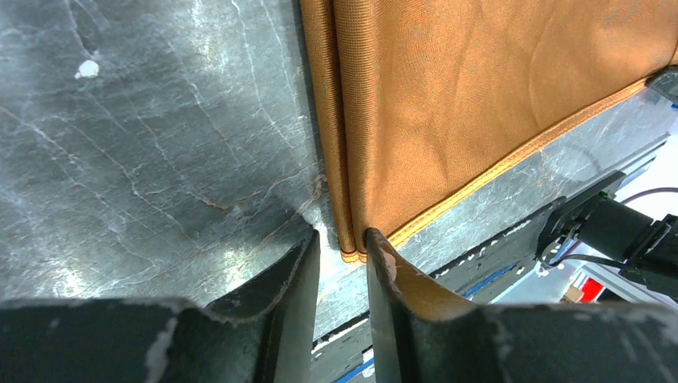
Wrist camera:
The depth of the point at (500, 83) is 7 inches.
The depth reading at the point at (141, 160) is 4 inches.
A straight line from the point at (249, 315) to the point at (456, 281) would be 10 inches long.
